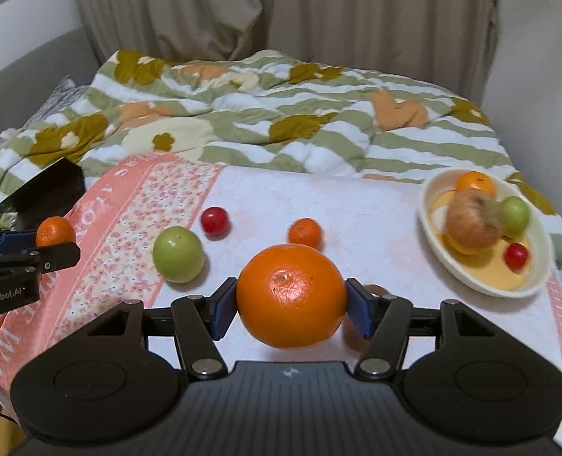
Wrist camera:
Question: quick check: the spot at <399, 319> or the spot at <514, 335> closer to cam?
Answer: spot at <399, 319>

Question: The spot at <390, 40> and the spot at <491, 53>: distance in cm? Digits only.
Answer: 49.8

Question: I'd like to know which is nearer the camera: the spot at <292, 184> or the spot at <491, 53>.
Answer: spot at <292, 184>

